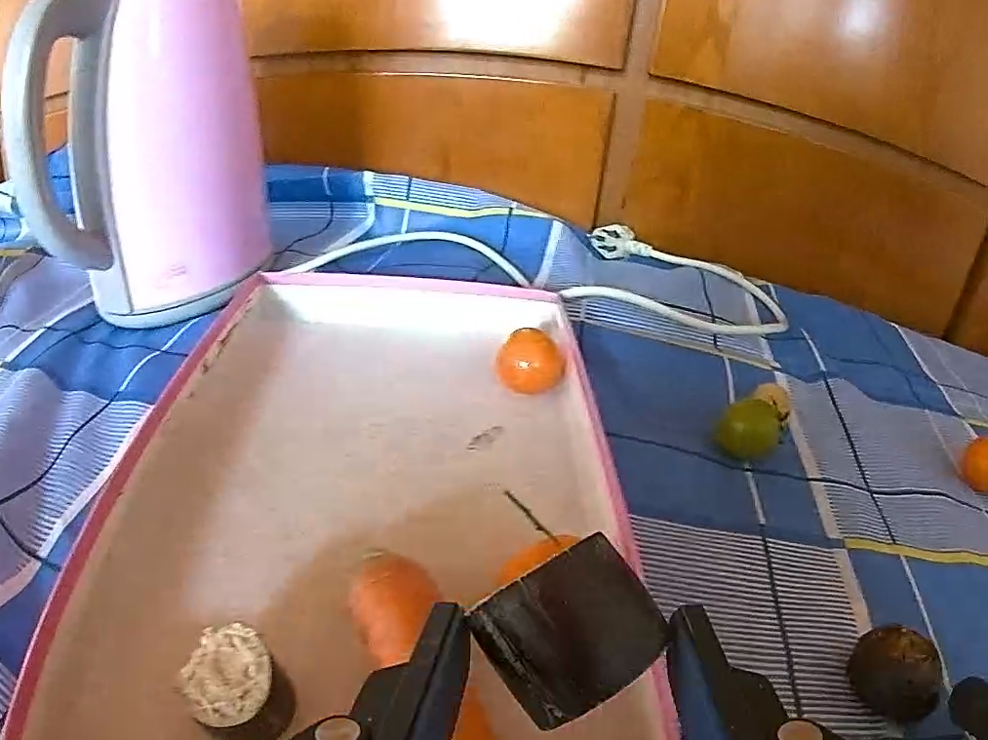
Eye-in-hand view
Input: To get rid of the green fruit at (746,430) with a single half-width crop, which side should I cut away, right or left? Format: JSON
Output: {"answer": "right"}
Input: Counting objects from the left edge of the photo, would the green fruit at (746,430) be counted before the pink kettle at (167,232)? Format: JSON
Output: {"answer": "no"}
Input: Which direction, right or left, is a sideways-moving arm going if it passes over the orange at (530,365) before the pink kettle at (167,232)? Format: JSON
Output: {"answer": "left"}
